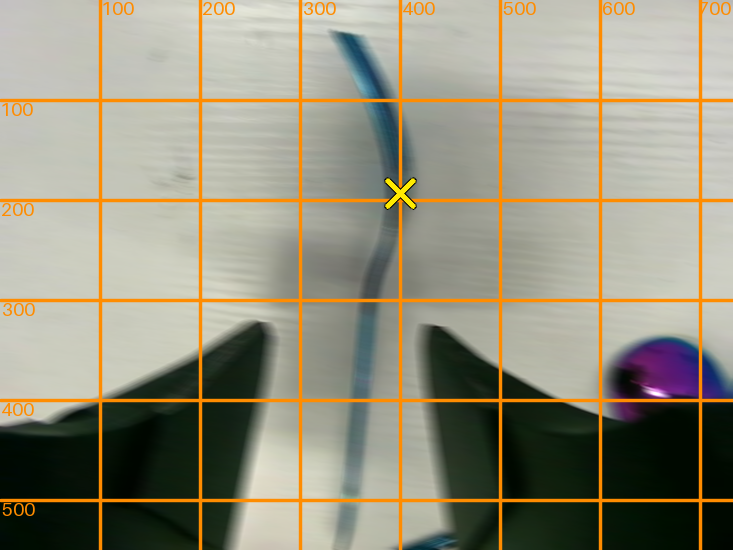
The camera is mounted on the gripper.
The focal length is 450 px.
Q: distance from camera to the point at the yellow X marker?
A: Roughly 14.1 centimetres.
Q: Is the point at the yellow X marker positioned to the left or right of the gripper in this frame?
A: Right.
